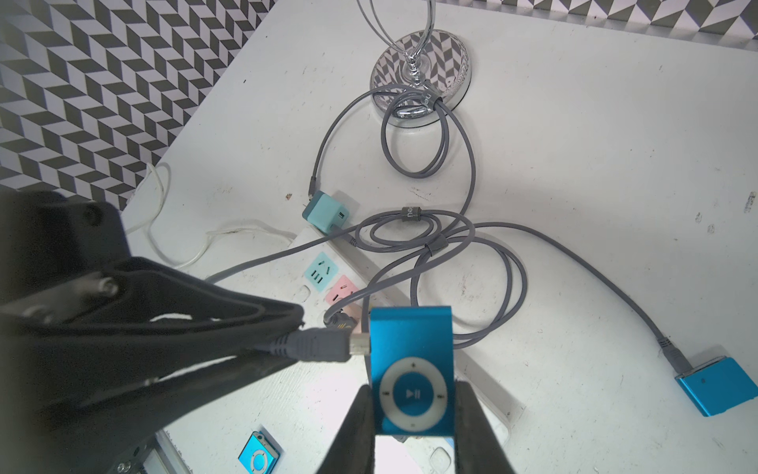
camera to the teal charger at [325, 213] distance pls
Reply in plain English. 0.336 meters from the camera.
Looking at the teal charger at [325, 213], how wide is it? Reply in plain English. I'd say 0.050 meters.
